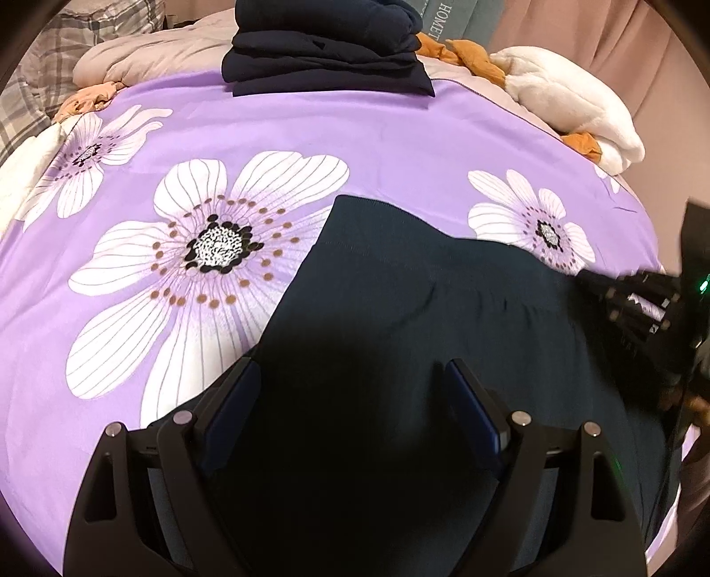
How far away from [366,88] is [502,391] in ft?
1.266

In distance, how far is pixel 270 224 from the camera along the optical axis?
18.3cm

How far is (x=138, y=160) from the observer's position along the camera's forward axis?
0.630 feet

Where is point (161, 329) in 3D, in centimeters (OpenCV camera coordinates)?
(-11.2, 2.3, 12.8)

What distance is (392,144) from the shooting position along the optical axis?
10.76 inches

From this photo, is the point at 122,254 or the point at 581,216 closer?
the point at 122,254

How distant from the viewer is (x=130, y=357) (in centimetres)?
11.4

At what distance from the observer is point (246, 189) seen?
0.641 feet

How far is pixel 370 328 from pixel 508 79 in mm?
640

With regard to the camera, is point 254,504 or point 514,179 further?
point 514,179

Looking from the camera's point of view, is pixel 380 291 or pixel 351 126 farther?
pixel 351 126

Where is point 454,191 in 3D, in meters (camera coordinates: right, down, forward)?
(0.100, -0.100, 0.251)

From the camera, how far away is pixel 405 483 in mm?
95

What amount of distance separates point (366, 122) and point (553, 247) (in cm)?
26.6

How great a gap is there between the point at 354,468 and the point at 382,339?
61 millimetres

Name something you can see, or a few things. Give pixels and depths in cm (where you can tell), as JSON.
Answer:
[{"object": "purple flowered bedspread", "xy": [355, 147], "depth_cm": 25.4}, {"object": "large dark navy garment", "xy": [400, 289], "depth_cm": 14.1}, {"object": "beige quilt", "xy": [155, 53]}]

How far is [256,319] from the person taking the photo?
0.145 metres

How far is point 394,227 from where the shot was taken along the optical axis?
6.38 inches
